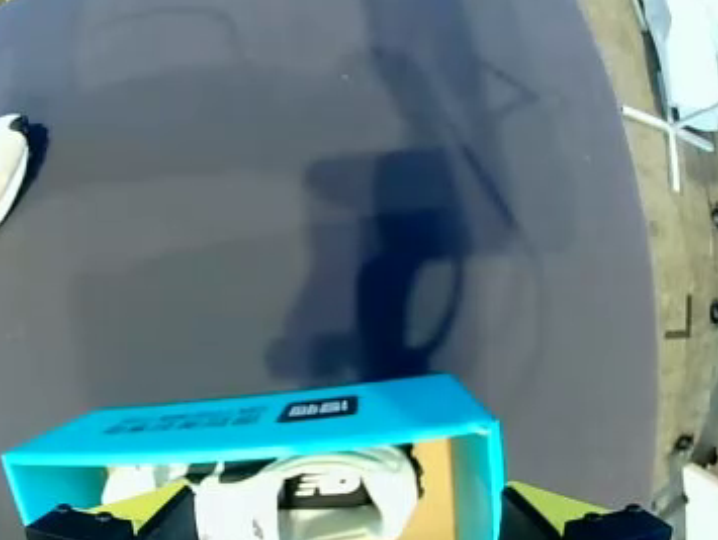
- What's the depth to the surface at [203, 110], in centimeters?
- 38.3 centimeters
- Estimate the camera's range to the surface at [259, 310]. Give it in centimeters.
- 37.1 centimeters
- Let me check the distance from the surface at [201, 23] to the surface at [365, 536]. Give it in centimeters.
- 51.2 centimeters
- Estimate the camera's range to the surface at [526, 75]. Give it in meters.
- 0.381 meters
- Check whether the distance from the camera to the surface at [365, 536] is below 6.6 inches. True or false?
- false
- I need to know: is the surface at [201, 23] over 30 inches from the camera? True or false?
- false
